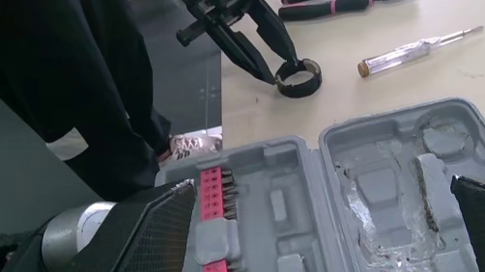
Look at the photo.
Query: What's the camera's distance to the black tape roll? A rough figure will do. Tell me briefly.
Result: About 335 mm.
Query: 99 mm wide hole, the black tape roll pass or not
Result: Yes
